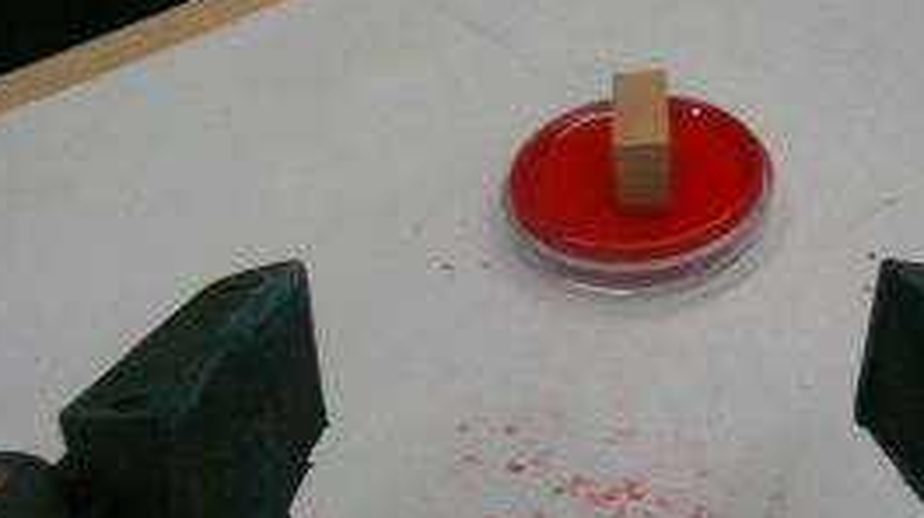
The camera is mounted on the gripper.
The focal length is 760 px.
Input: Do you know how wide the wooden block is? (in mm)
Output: 15 mm
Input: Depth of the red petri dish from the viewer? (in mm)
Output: 225 mm
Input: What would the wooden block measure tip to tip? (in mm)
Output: 40 mm
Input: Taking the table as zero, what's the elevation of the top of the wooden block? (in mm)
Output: 38 mm
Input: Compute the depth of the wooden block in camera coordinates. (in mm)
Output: 202 mm
